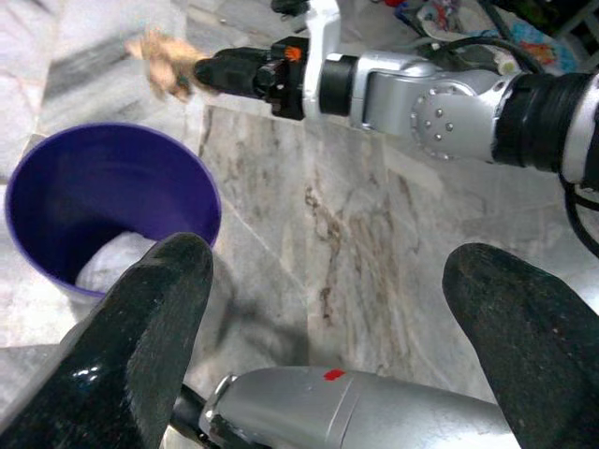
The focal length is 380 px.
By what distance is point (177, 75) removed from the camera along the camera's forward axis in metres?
0.376

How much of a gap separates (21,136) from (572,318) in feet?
3.394

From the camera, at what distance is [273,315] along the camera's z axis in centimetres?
91.3

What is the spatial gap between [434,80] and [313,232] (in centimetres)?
80.6

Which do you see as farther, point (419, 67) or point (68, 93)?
point (68, 93)

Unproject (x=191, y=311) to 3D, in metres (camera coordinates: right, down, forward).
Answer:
(-0.025, 0.019, 0.085)

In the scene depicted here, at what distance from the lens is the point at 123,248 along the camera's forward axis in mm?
768

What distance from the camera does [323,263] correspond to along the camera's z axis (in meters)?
1.032

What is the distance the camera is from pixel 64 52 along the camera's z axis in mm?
941

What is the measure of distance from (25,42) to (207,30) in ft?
1.627

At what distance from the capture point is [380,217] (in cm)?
119.7

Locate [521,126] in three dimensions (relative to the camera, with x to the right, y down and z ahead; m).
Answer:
(0.132, -0.060, 0.227)

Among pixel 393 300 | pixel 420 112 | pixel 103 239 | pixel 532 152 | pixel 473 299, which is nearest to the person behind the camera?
pixel 473 299

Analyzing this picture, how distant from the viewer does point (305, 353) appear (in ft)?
2.992

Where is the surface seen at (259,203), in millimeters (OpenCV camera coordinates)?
(-118, -60, 1013)

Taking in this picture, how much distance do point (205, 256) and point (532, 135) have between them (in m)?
0.217

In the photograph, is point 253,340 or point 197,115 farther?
point 197,115

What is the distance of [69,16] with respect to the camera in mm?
987

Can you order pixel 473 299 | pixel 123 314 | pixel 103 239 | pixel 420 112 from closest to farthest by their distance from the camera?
pixel 123 314 < pixel 473 299 < pixel 420 112 < pixel 103 239

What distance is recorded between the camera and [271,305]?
0.920 metres

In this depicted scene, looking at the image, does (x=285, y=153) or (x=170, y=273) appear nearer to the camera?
(x=170, y=273)

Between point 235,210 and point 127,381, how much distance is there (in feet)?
3.047

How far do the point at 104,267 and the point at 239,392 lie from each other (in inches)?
18.55
